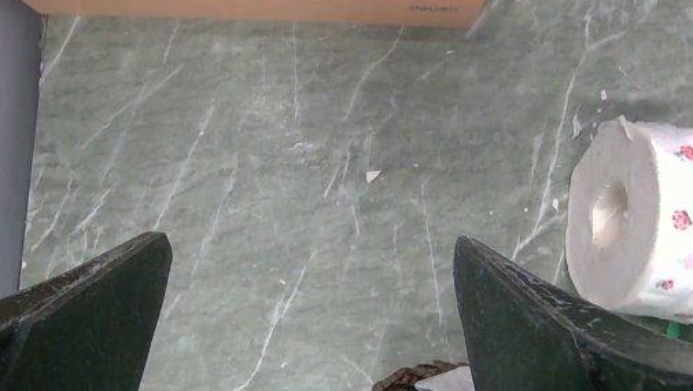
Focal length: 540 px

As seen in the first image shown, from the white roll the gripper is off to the left.
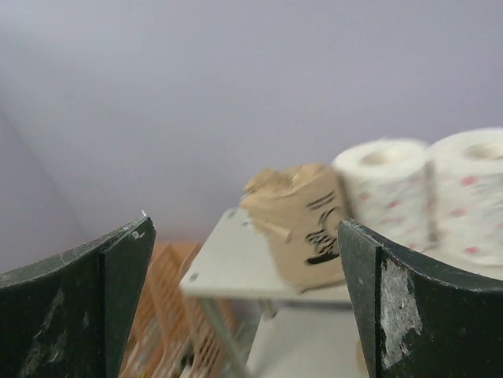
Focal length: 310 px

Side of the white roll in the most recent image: right.
